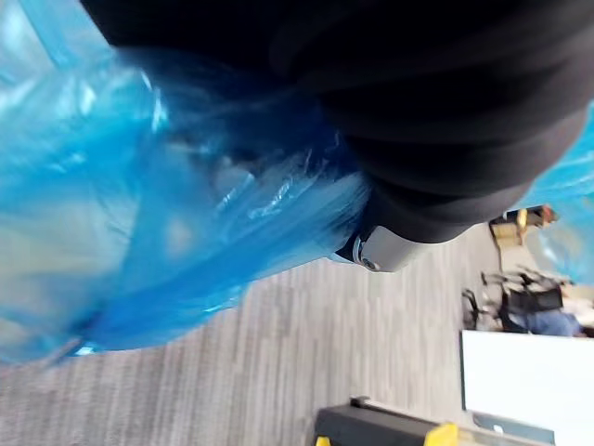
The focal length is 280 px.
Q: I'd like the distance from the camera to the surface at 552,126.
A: 64 millimeters
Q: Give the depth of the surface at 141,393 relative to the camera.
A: 582 millimeters
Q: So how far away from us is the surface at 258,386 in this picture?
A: 835 millimeters
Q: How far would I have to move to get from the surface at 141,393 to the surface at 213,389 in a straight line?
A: 183 millimeters
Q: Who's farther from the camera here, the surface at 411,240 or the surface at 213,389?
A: the surface at 213,389
